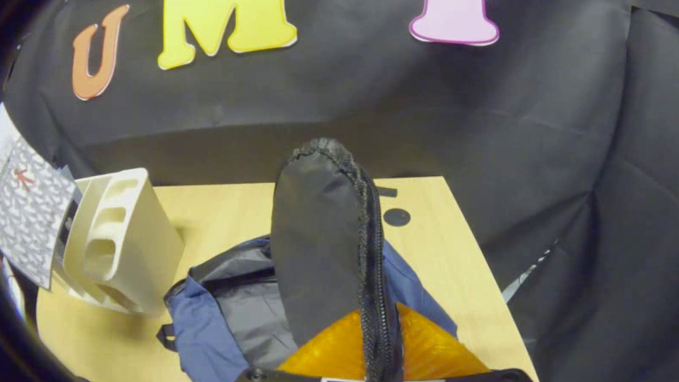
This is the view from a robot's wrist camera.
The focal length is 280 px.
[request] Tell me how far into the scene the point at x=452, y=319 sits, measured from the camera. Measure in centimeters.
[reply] approx. 36.7 cm
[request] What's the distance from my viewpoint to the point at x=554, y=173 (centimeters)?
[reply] approx. 58.1 cm
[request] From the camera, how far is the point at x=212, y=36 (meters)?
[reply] approx. 0.487 m
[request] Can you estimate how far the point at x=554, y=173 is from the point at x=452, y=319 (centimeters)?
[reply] approx. 52.8 cm
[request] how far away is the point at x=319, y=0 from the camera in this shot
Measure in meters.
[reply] approx. 0.426 m
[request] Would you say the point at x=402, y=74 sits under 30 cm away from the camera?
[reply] no
